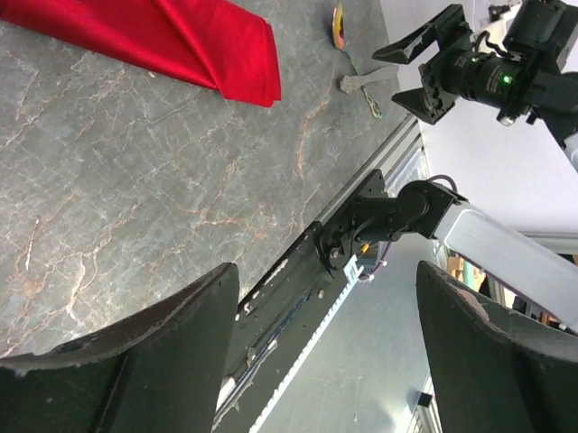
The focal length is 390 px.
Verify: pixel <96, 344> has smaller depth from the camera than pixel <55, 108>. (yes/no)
yes
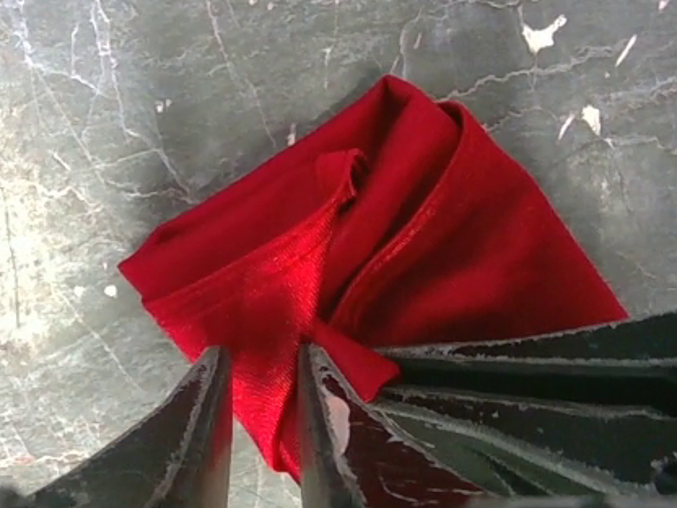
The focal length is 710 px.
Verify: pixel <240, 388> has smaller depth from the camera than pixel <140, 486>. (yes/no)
no
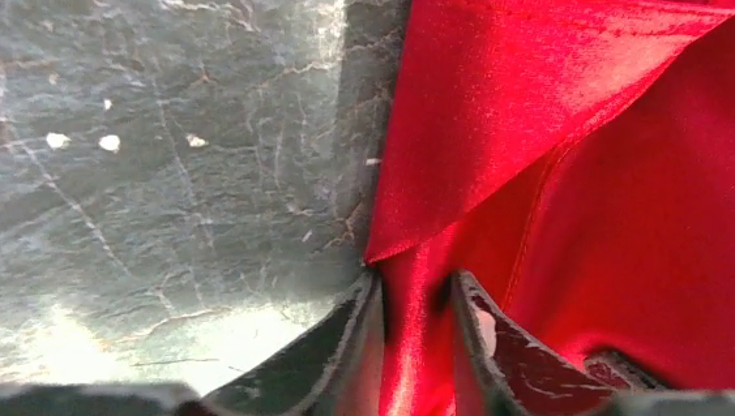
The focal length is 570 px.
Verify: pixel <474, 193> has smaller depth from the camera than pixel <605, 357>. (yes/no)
yes
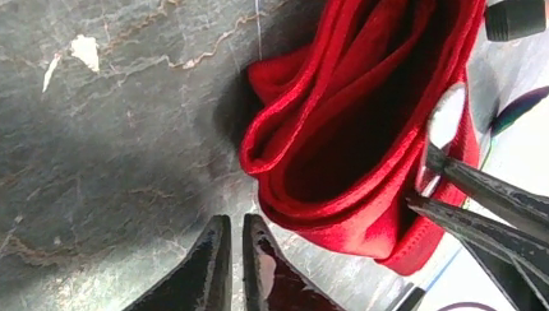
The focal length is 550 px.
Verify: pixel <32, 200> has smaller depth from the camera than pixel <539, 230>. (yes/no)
yes
